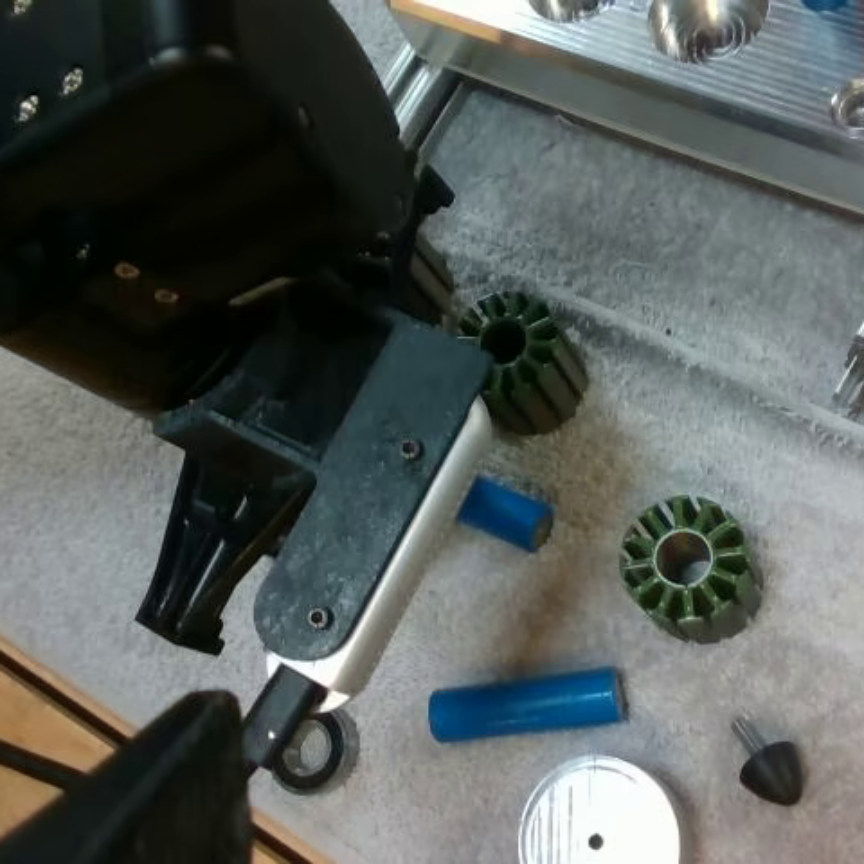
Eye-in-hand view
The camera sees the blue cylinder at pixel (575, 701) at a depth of 35 cm.
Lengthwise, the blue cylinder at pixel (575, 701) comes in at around 6 cm.
